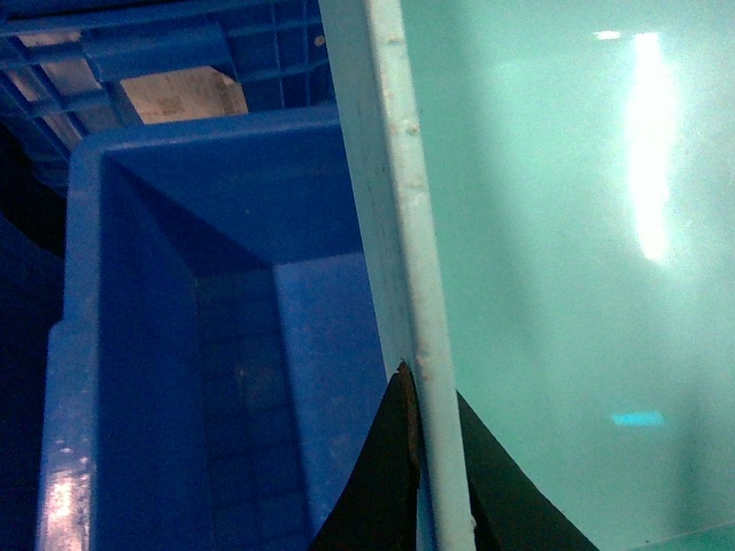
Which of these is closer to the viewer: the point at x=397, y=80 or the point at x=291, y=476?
the point at x=397, y=80
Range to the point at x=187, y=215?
32.2 cm
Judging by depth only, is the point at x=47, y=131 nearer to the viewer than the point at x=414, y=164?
no
